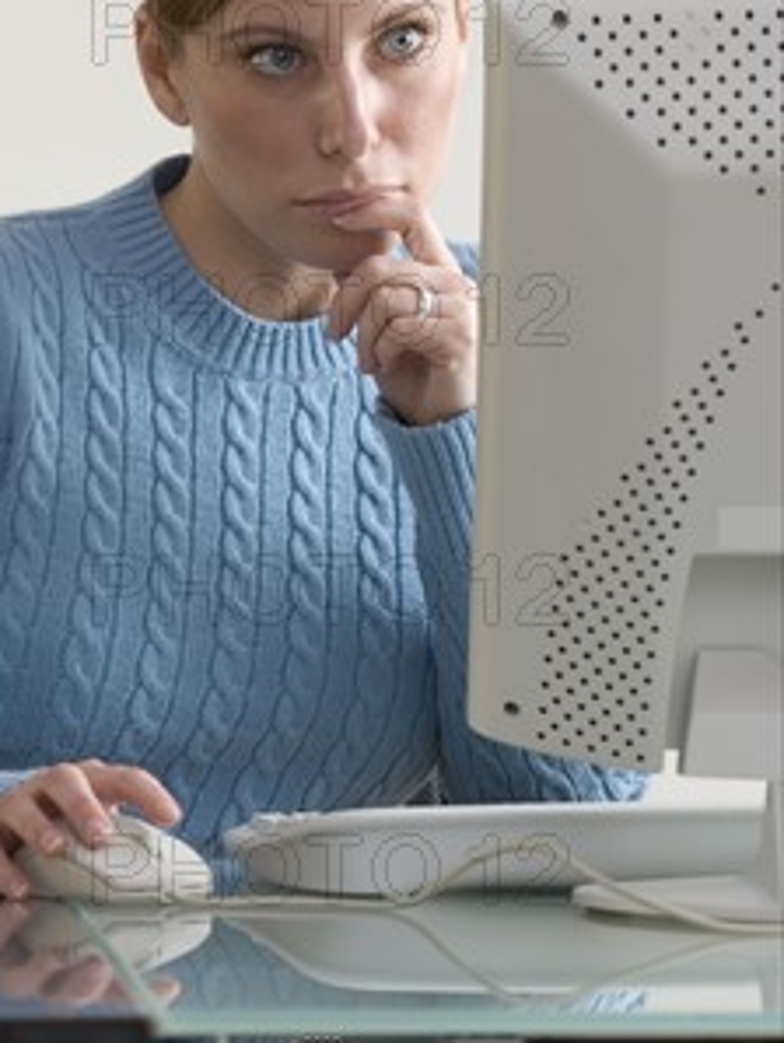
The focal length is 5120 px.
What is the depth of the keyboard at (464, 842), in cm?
211.0
